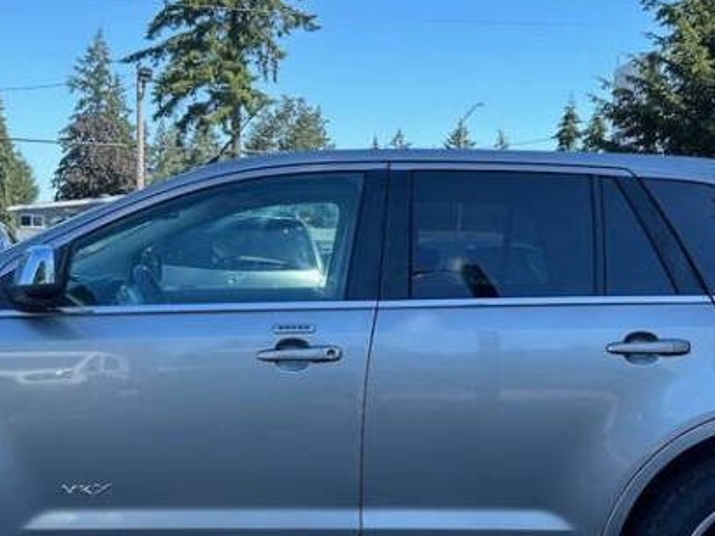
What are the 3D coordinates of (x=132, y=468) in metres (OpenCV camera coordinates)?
(-0.72, 0.64, 3.35)

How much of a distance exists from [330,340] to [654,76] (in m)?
20.1

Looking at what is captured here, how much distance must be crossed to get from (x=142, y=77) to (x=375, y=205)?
3453 cm

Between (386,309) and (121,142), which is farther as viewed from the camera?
(121,142)

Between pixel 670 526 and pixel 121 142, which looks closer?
pixel 670 526

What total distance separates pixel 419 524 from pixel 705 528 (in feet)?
3.00

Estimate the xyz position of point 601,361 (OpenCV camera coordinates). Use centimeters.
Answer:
(77, 30, 341)

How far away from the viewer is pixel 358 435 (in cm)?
337

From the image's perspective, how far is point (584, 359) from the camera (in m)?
3.41

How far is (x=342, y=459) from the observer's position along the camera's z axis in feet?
11.1

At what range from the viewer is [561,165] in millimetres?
3747

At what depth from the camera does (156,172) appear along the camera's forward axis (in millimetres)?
65792

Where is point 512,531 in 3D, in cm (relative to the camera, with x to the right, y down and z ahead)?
(49, 84, 341)

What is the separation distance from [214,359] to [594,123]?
78.4ft

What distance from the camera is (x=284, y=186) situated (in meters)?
3.69

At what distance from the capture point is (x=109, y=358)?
336cm

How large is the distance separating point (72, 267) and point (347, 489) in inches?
45.8

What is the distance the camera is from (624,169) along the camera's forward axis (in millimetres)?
3754

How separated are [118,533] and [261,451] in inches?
21.0

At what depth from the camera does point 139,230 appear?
360 centimetres
